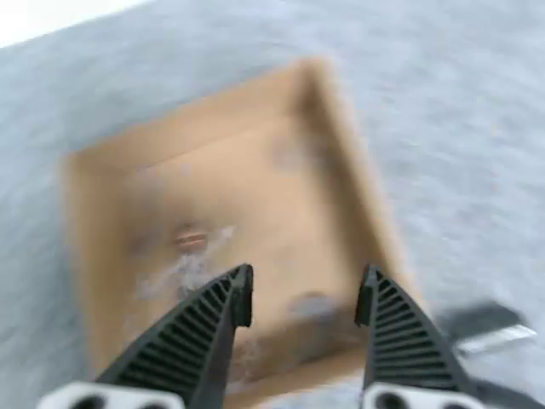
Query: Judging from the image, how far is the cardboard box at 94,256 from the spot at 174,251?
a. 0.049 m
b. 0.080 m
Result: a
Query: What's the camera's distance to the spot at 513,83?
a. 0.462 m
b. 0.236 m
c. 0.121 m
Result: b
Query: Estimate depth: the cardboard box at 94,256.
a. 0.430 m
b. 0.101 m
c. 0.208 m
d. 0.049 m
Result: c
